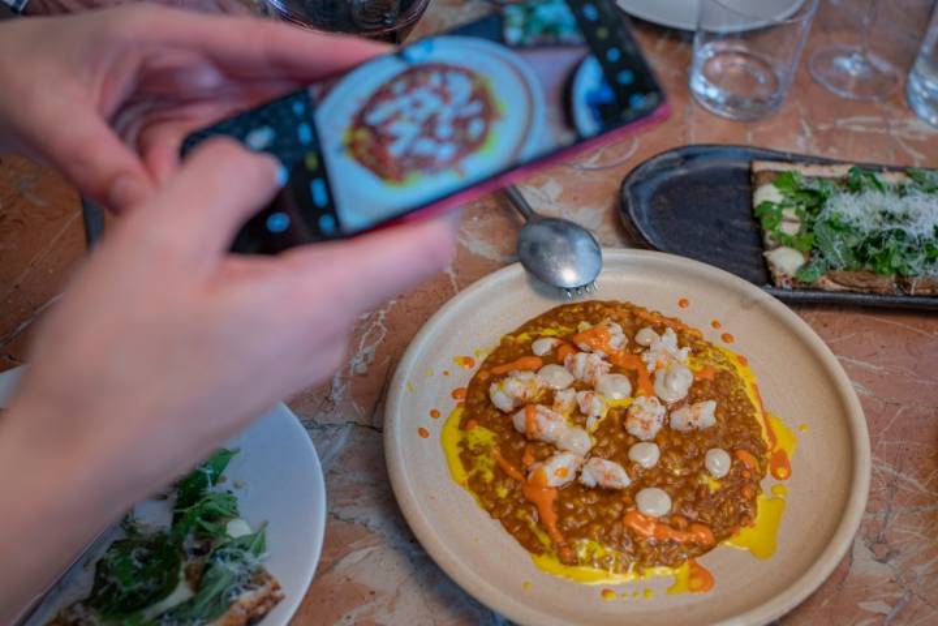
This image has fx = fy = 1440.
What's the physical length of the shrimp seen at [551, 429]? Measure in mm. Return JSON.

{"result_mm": 44}

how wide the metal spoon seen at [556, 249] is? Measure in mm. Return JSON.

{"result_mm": 41}

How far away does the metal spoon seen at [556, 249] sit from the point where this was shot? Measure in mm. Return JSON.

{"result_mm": 847}

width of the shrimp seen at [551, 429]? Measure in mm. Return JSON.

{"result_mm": 17}

